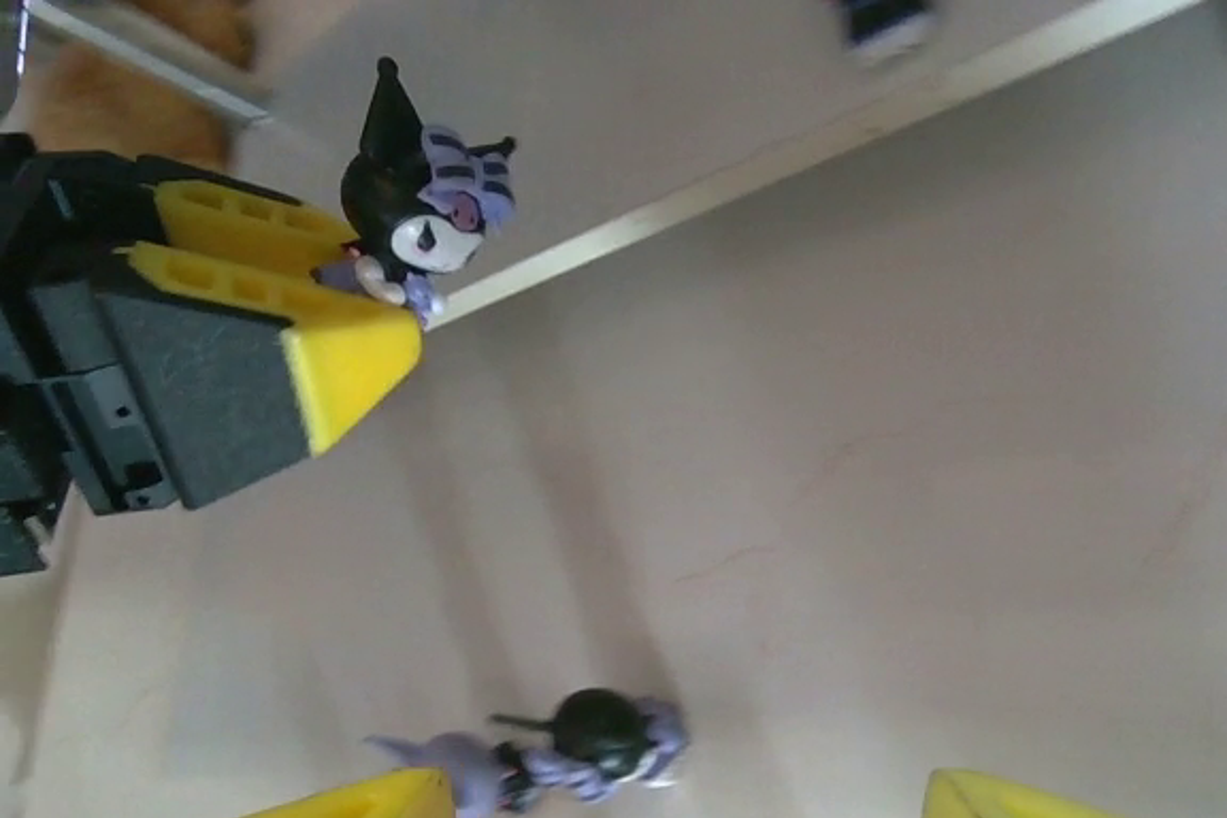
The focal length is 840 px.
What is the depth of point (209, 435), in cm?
19.4
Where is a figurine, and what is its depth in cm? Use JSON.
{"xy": [422, 197], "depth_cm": 19.8}
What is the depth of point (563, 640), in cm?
35.4
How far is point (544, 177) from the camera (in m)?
0.318
